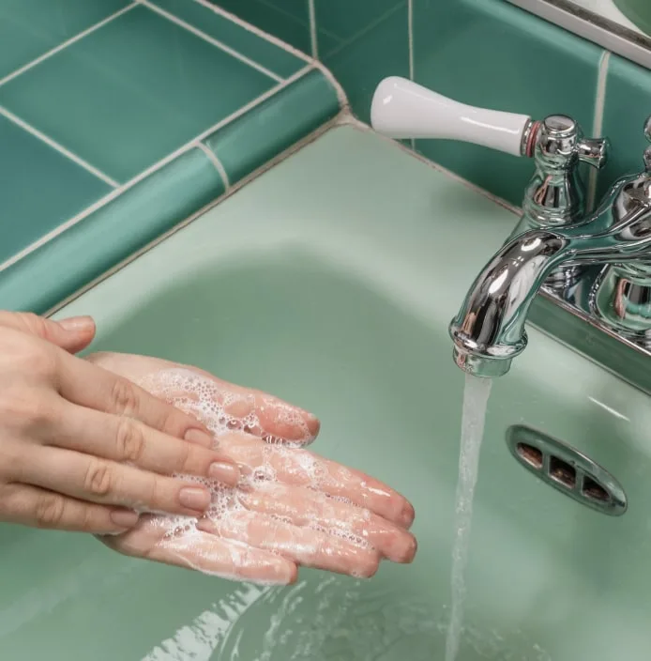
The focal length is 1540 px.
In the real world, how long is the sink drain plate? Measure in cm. 6.0
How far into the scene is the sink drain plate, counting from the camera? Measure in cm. 65.3
